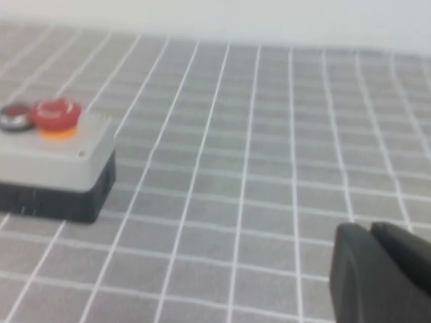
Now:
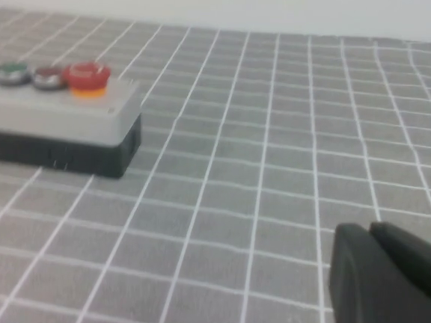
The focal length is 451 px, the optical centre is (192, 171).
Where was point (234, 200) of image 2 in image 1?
[212, 245]
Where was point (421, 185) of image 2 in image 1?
[402, 219]
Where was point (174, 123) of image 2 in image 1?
[151, 154]
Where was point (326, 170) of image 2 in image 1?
[306, 205]
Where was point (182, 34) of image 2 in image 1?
[160, 46]
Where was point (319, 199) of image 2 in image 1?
[300, 240]
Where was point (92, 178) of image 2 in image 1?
[63, 224]
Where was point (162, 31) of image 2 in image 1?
[140, 43]
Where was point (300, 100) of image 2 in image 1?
[280, 124]
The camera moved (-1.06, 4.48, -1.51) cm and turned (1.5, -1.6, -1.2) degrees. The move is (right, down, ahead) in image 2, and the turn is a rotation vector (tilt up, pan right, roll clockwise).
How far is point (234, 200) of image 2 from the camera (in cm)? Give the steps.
In image 1: (212, 245)
Lens distortion: small
Without the rotation = (212, 245) rotated by (-1.5, 1.6, 1.2) degrees = (223, 258)
Disparity in y = 258 - 200 = 58 px
Pixels from centre = 258 - 171 = 87 px
Depth = (focal length × move down - pixels from centre × move ahead) / disparity = (451 × 4.48 - 87 × (-1.51)) / 58 = (2020.48 - (-131.37)) / 58 = 2151.85 / 58 = 37.1 cm
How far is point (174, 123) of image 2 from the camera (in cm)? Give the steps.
In image 1: (151, 154)
Lens distortion: small
Without the rotation = (151, 154) rotated by (-1.5, 1.6, 1.2) degrees = (164, 165)
Disparity in y = 165 - 123 = 42 px
Pixels from centre = 165 - 171 = -6 px
Depth = (focal length × move down - pixels from centre × move ahead) / disparity = (451 × 4.48 - (-6) × (-1.51)) / 42 = (2020.48 - 9.06) / 42 = 2011.42 / 42 = 47.9 cm
